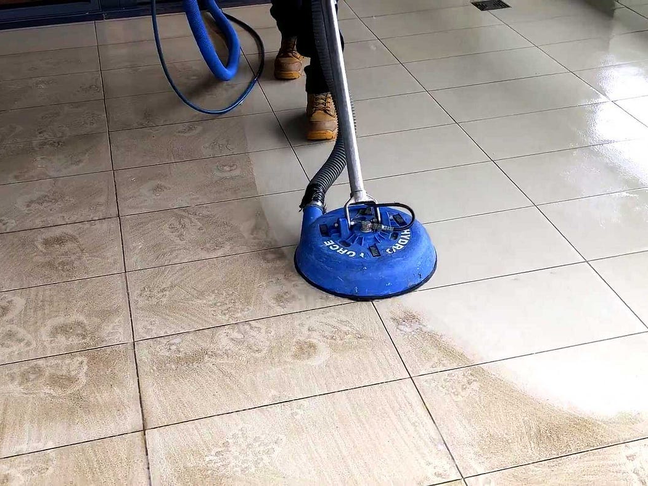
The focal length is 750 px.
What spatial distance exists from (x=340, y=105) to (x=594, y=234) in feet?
2.38

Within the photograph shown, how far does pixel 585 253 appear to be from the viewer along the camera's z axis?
1.78 meters

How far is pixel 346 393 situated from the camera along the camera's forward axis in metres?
1.42

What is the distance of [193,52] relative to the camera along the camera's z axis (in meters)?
2.97

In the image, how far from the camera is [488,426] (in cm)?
134

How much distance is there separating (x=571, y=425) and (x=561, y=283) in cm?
43

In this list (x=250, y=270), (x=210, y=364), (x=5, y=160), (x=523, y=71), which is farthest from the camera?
(x=523, y=71)

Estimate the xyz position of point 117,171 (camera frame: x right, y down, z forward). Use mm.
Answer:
(-607, -211, 2186)

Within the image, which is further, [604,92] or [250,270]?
[604,92]

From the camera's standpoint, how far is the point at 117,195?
6.77 ft

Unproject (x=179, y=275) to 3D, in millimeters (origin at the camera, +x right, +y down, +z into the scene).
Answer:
(-338, 76, 1745)

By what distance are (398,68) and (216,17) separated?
71 cm

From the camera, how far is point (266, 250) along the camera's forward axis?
1.83 m

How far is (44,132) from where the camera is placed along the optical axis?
7.89ft

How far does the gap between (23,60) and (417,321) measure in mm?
2129

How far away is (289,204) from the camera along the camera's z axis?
2.00 meters

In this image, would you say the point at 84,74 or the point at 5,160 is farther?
the point at 84,74

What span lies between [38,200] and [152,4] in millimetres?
675

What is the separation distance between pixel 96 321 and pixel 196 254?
12.2 inches

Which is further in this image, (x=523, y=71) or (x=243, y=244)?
(x=523, y=71)

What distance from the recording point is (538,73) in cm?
271

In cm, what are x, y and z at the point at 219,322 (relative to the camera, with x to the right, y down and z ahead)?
(-22, 17, 160)

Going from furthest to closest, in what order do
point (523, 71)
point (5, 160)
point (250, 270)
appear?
point (523, 71), point (5, 160), point (250, 270)
